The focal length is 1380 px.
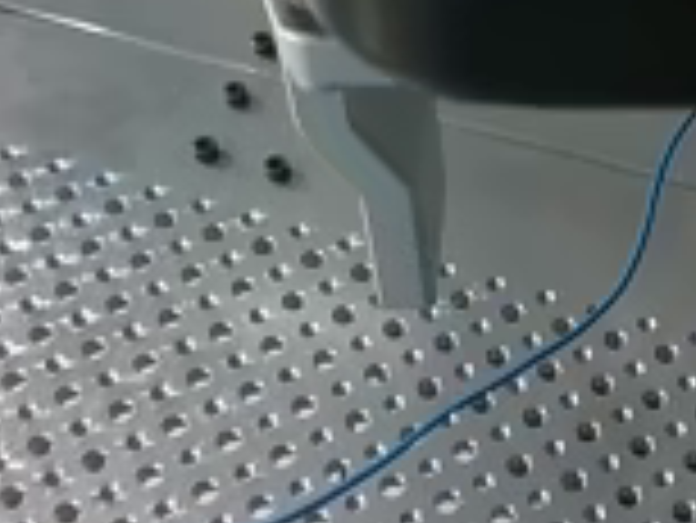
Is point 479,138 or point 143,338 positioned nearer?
point 143,338

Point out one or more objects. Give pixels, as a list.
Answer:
- thin blue cable (502, 384)

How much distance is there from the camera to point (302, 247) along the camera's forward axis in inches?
21.23

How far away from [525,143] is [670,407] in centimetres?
13.1

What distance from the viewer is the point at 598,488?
475mm

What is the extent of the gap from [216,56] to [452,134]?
0.351 feet

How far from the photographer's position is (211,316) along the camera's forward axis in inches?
20.71

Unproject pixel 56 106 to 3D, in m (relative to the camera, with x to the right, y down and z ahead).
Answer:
(-0.116, -0.063, 0.586)

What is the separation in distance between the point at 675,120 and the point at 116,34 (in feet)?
0.783

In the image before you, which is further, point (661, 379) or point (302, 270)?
point (302, 270)

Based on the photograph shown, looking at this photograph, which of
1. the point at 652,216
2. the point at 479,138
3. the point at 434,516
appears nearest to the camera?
the point at 434,516

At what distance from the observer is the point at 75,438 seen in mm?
503

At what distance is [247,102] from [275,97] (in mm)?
11

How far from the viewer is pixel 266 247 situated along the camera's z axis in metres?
0.544

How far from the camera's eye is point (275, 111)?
0.577m

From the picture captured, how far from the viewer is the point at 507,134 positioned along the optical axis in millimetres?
563

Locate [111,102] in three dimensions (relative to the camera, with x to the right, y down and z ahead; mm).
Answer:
(-95, -65, 585)

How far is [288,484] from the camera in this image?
486 millimetres
